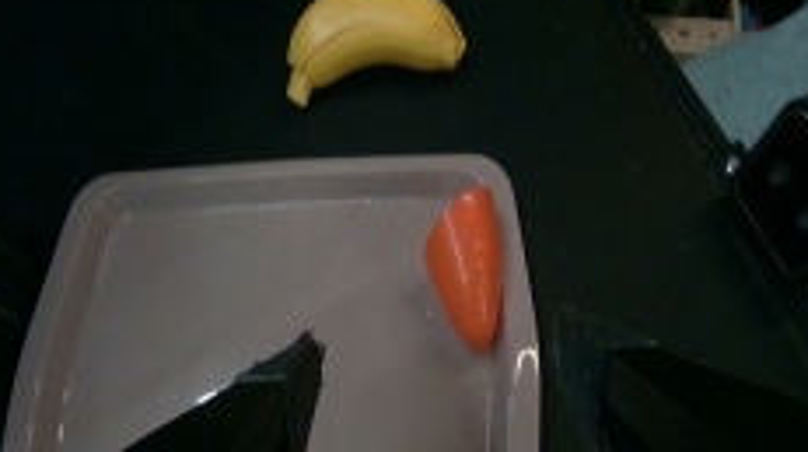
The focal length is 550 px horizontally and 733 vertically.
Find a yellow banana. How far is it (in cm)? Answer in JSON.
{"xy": [372, 36], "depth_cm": 29.5}
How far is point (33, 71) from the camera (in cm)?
33.3
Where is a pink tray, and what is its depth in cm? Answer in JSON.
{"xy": [190, 334], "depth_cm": 26.2}
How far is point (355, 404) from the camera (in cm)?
24.5
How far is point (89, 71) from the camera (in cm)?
32.9
